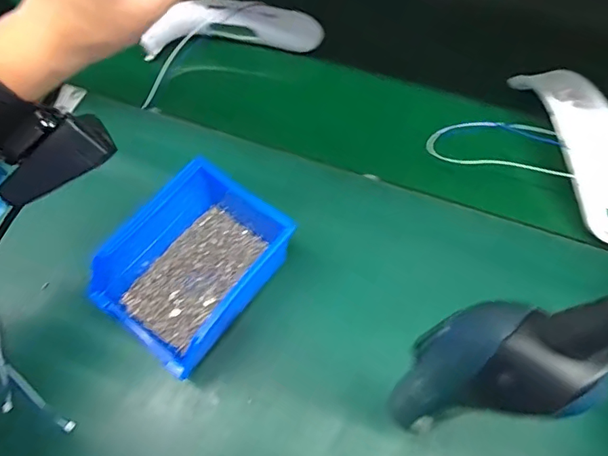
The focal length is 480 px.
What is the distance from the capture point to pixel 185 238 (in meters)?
0.426

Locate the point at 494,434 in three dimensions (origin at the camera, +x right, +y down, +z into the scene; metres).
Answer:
(0.137, 0.150, 0.362)

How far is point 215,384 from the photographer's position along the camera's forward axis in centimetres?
38.8

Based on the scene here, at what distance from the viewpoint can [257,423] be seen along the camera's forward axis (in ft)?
1.252

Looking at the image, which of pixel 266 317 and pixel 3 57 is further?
pixel 266 317

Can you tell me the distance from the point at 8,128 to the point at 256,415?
0.269 metres

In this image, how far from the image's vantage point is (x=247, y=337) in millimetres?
403

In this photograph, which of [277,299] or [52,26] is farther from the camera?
[277,299]

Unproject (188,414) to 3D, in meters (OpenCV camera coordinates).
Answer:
(-0.091, 0.145, 0.379)

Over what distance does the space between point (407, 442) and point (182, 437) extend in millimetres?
171

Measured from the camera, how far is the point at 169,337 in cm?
39.4

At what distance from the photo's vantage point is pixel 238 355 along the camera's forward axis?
397mm

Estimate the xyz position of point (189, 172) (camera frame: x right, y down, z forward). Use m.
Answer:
(-0.094, -0.045, 0.388)

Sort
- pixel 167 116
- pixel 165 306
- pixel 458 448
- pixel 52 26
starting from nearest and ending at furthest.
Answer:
1. pixel 52 26
2. pixel 458 448
3. pixel 165 306
4. pixel 167 116

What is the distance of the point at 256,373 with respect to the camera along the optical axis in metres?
0.393

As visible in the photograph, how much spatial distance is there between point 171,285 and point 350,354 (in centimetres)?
16.3

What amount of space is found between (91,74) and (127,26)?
1.000 ft

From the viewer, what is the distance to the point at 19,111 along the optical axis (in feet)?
0.864

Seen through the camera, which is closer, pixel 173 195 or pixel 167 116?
pixel 173 195

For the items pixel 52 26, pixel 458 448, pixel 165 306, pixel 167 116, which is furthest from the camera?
pixel 167 116

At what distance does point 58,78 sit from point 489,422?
0.365 metres

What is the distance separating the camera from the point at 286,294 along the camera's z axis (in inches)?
16.49

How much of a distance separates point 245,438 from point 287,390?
0.047m
